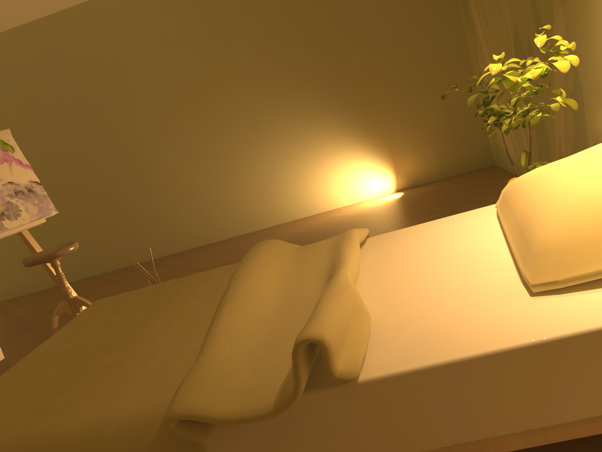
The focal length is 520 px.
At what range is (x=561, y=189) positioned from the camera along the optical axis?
1.28m

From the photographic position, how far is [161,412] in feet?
3.41

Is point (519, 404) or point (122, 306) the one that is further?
point (122, 306)

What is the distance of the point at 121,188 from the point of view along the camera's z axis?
498 cm

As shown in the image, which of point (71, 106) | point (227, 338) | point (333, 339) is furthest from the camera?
point (71, 106)

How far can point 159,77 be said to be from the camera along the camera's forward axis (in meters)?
4.71

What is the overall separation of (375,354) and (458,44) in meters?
3.99

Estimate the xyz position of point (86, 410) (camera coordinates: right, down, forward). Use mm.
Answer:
(-470, 404, 1142)

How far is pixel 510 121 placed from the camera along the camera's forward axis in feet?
6.39

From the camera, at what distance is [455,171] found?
467 centimetres

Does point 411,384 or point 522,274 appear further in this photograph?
point 522,274

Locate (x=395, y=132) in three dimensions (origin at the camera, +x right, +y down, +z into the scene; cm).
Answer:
(84, -83, 464)

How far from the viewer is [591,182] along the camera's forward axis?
1.23 meters

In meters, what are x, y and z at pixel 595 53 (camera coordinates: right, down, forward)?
(1.29, -0.75, 2.28)

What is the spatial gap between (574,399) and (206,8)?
4408 mm

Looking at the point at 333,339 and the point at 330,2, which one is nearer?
the point at 333,339

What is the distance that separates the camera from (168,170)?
193 inches

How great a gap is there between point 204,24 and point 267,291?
3712mm

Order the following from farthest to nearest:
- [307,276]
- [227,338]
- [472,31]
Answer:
[472,31] > [307,276] > [227,338]

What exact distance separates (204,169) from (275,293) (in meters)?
3.53

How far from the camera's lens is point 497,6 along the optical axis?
134 inches

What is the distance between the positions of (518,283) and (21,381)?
134cm

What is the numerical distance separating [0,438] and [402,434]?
2.84 ft
